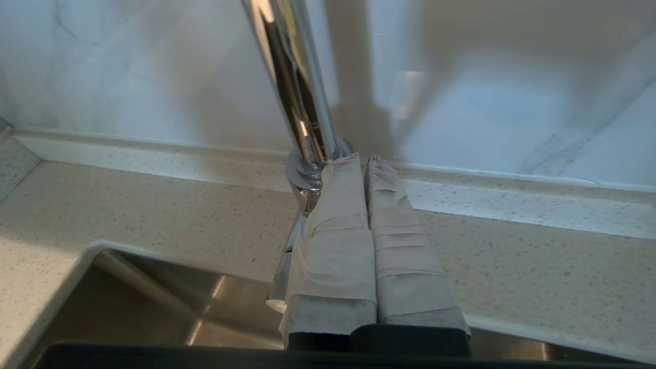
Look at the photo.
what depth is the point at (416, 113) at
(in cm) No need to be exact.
24 centimetres
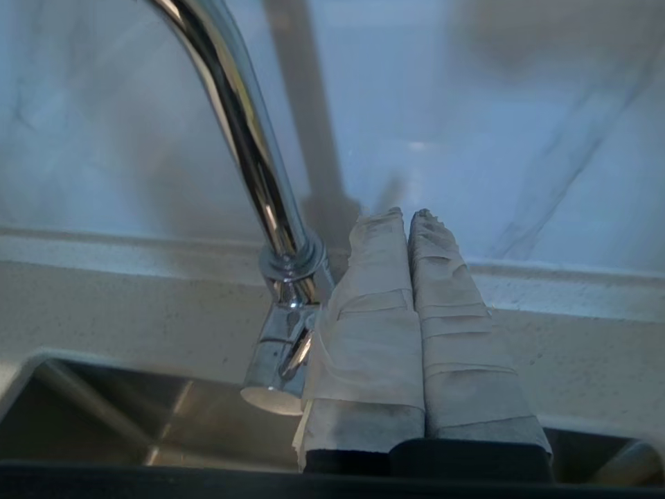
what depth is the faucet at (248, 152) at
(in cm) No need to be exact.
24 centimetres
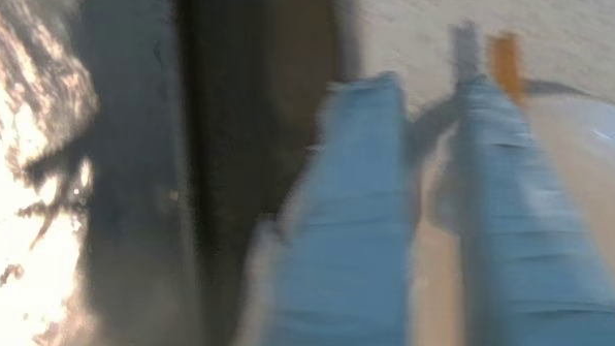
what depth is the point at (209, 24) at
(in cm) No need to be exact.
38 centimetres
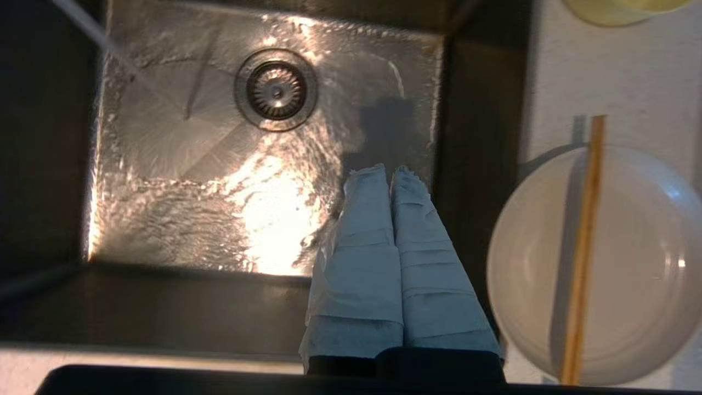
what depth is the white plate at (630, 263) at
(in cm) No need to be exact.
30 centimetres
